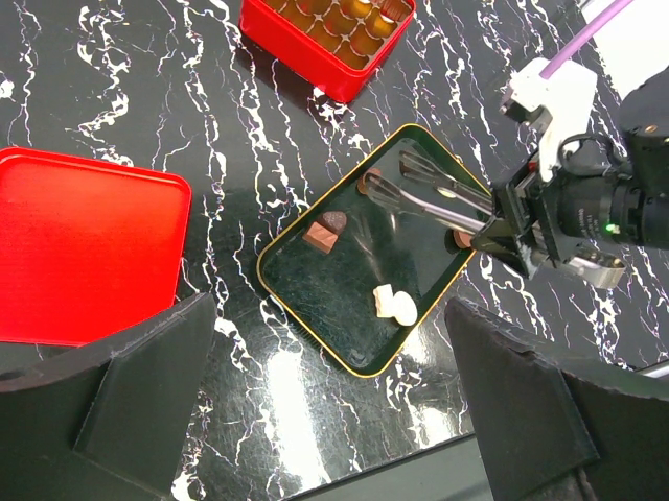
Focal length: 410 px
Give the vector from the gripper fingertips to the red lid in inches, in the camera frame with x right, y down, z forward. Answer: (-9.4, -1.8, 10.1)
